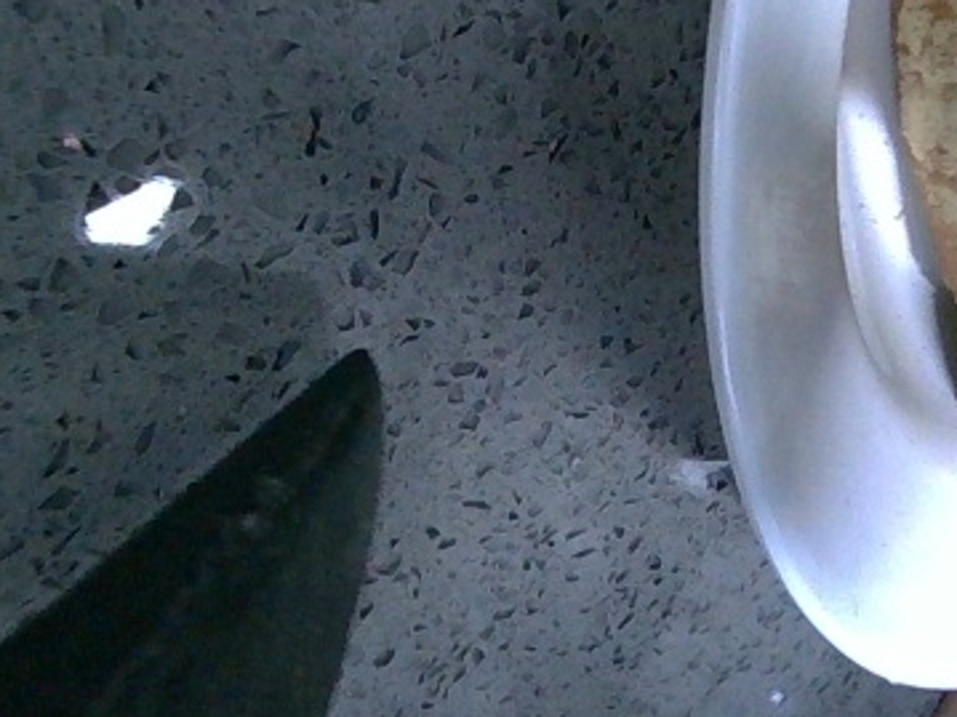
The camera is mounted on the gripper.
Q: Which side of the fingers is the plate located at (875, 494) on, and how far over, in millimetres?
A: 20 millimetres to the right
